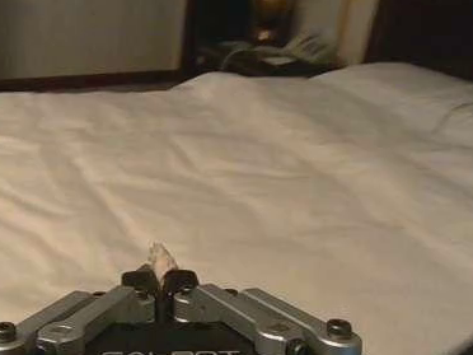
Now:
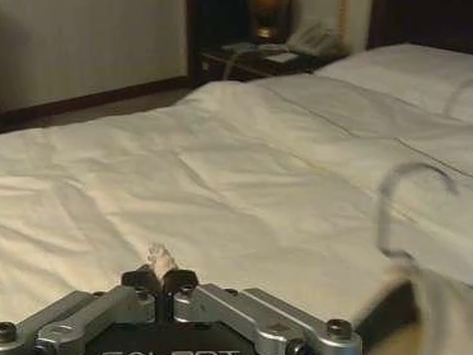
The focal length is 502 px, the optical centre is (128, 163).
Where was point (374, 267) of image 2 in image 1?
[361, 266]
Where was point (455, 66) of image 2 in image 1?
[449, 89]
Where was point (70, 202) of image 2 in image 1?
[55, 168]
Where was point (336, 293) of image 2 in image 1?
[322, 286]
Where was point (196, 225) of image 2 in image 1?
[184, 205]
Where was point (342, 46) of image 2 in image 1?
[338, 58]
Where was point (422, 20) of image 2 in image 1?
[421, 42]
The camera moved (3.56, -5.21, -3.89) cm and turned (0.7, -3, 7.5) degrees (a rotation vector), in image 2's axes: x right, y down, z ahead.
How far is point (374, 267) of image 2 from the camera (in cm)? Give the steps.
Same point in image 1: (361, 266)
Lens distortion: small
With the camera's turn undone = (361, 266) rotated by (-0.7, 3, -7.5) degrees = (407, 241)
Disparity in x = 407 − 374 = 33 px
Pixels from centre = 407 − 128 = 279 px
Depth = (focal length × move right − pixels from centre × move ahead) ÷ disparity = (502 × 3.56 − 279 × (-3.89)) ÷ 33 = (1787.12 − (-1085.31)) ÷ 33 = 2872.43 ÷ 33 = 87.0 cm
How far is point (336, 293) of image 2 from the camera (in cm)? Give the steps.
Same point in image 1: (322, 286)
Lens distortion: small
With the camera's turn undone = (322, 286) rotated by (-0.7, 3, -7.5) degrees = (369, 267)
Disparity in x = 369 − 336 = 33 px
Pixels from centre = 369 − 128 = 241 px
Depth = (focal length × move right − pixels from centre × move ahead) ÷ disparity = (502 × 3.56 − 241 × (-3.89)) ÷ 33 = (1787.12 − (-937.49)) ÷ 33 = 2724.61 ÷ 33 = 82.6 cm
